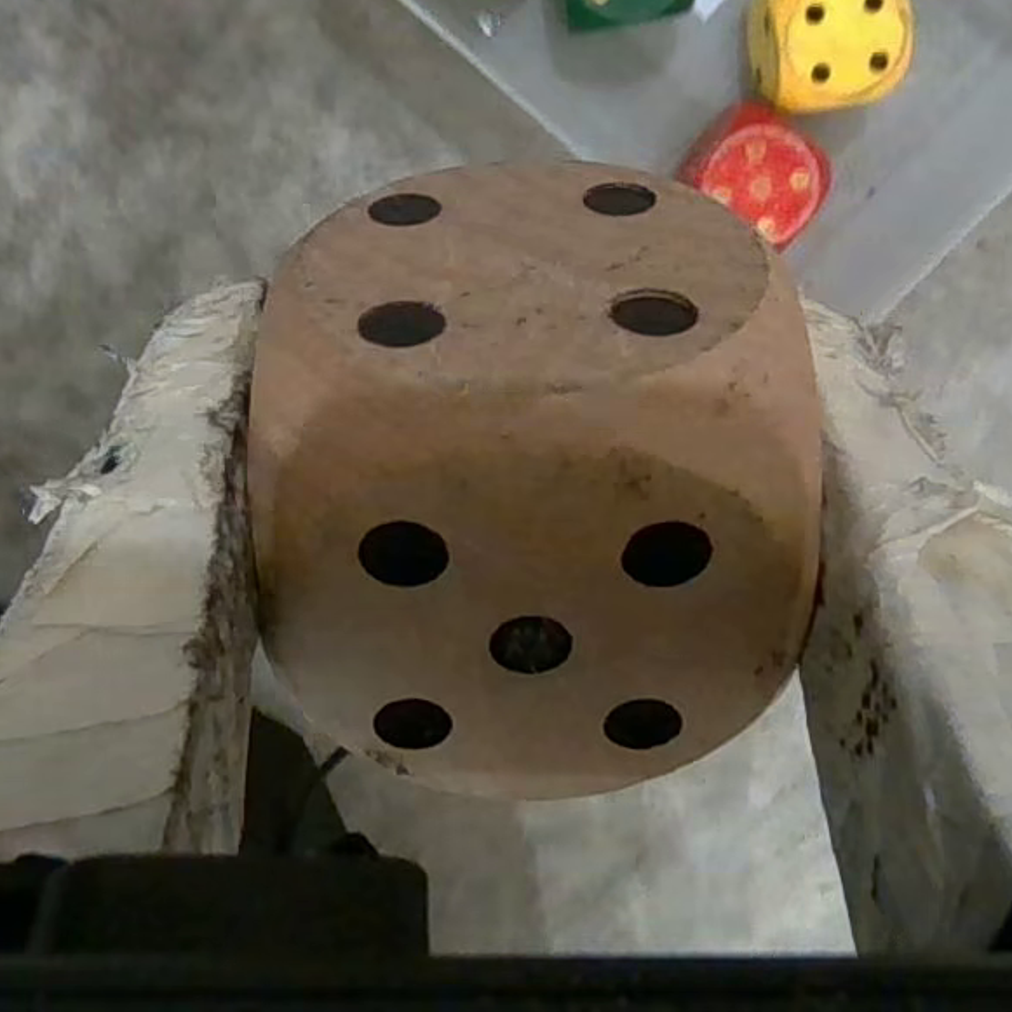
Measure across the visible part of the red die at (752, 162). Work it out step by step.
Real span ~ 5.1 cm
Opposite edges: (709, 131), (817, 209)
Span in the image = sqrt((817 - 709)**2 + (209 - 131)**2) = 133 px
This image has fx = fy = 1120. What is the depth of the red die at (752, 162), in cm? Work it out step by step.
Distance from the camera = focal length * real span / span in the image = 1120 * 5.1 / 133 = 42.9 cm
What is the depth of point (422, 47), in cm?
46.7
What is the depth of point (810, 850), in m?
0.57
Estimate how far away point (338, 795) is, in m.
0.57
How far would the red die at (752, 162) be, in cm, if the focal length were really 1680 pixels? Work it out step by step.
Distance from the camera = focal length * real span / span in the image = 1680 * 5.1 / 133 = 64.4 cm
